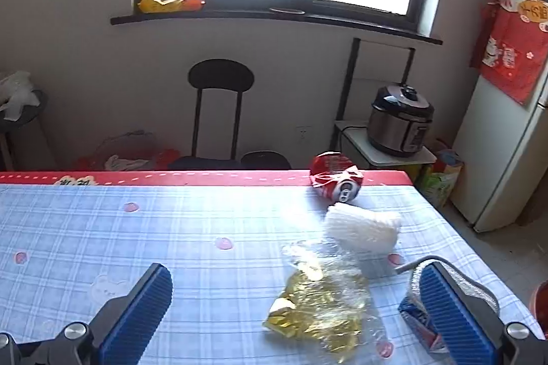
Q: how wide is the crushed red can, more than 0.2 ft?
A: yep
Q: Does the fridge or the crushed red can sit farther from the camera?
A: the fridge
Q: How far does the pressure cooker lie from the point of view of this shot?
A: 4.0 ft
